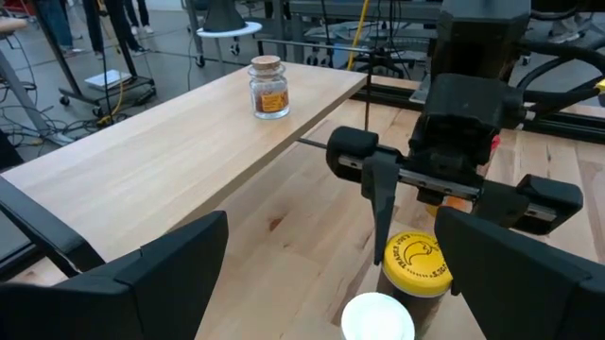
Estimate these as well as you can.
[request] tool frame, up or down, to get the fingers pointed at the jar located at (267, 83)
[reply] up
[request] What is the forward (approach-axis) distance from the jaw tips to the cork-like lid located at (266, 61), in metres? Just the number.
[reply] 0.239
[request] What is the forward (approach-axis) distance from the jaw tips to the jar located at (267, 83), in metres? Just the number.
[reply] 0.235
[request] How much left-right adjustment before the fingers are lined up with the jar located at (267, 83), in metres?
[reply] 0.050 left
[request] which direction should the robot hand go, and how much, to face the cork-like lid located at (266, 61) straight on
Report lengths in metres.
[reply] 0.051 left, 0.056 up
